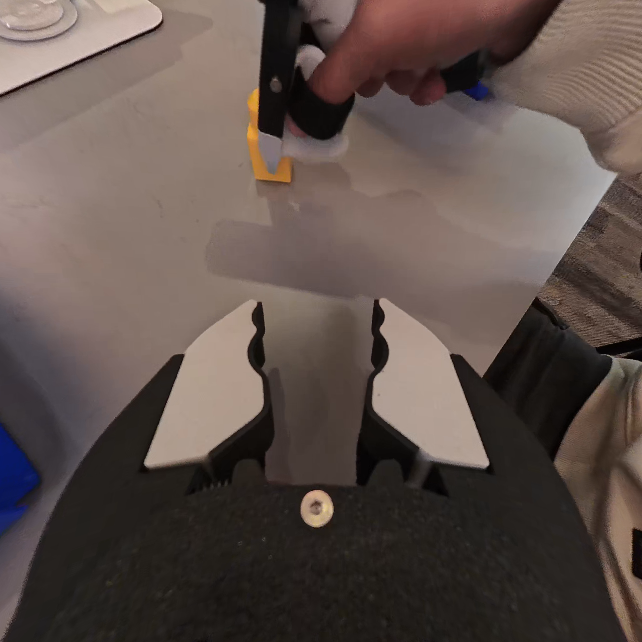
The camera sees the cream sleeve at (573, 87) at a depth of 12.5 cm.
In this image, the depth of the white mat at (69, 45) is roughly 28.1 cm.
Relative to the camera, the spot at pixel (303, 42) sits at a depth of 14.5 cm.
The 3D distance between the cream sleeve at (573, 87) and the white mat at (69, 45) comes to 44.8 cm.
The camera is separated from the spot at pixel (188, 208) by 22.5 cm.
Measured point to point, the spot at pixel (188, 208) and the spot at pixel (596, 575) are 27.5 cm apart.
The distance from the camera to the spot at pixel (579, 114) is 13.4 cm.
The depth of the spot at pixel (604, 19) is 10.4 cm.
